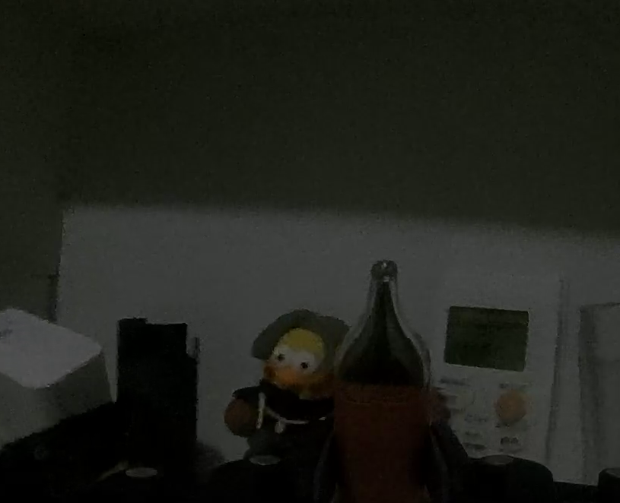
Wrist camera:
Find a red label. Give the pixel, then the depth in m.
(383, 414), 0.12m
